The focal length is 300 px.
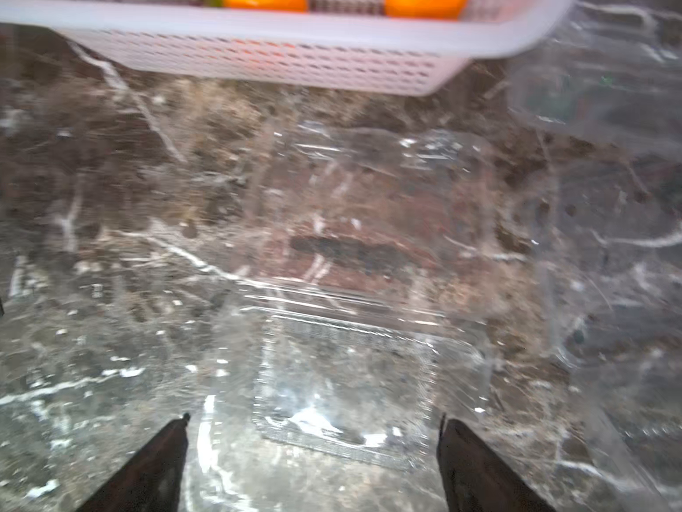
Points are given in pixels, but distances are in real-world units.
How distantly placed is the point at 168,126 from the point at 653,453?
1.470 feet

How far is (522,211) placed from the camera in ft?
0.799

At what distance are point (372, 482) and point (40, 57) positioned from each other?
1.564ft

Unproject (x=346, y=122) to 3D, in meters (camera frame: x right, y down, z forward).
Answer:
(0.003, -0.104, 0.254)

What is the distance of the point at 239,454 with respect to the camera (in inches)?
9.36

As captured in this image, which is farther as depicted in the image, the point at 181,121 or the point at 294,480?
the point at 181,121

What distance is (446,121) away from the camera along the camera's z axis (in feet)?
0.821

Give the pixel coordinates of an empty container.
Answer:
(346, 390)

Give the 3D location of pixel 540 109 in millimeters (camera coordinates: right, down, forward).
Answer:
(152, -105, 248)

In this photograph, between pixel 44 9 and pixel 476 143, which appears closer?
pixel 44 9

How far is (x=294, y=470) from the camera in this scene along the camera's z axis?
9.28 inches

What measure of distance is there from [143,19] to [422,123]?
198 millimetres

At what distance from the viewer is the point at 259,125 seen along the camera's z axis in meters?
0.256

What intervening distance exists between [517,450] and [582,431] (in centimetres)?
4.7

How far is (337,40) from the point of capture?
5.80 inches

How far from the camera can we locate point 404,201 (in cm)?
24.8

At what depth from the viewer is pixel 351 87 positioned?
238 mm
